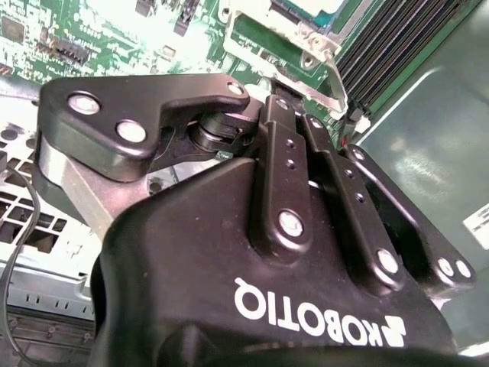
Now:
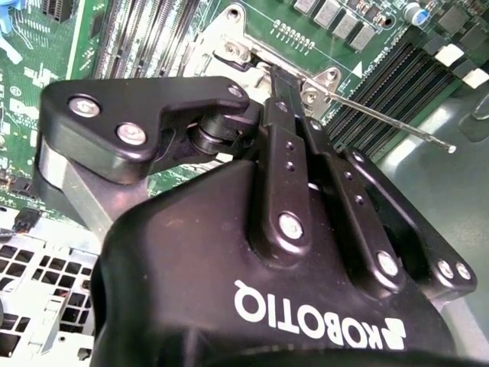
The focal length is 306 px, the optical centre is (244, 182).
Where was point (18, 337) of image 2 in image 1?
[56, 237]
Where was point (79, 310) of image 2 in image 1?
hidden
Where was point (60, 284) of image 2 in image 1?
hidden
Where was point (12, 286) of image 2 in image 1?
hidden
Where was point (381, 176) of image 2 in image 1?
on the gripper
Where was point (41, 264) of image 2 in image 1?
hidden
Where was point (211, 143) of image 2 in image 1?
moved
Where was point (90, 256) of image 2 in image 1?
hidden
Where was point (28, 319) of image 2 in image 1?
[65, 221]
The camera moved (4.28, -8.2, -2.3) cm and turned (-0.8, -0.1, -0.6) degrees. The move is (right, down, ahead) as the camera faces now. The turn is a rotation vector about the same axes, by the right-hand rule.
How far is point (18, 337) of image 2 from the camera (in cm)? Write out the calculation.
In image 1: (56, 237)
Lens distortion: small
With the camera's turn undone = (56, 237) rotated by (0.8, 0.1, 0.6) degrees = (57, 231)
Disparity in y = 231 - 337 = -106 px
Pixels from centre = 231 - 182 = 49 px
Depth = (focal length · move down - pixels from centre · move ahead) / disparity = (306 · (-8.2) - 49 · (-2.3)) / (-106) = (-2509.2 - (-112.7)) / (-106) = -2396.5 / (-106) = 22.6 cm
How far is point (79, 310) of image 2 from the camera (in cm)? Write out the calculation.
In image 1: hidden, so can't triangulate
Depth ≈ 25.2 cm
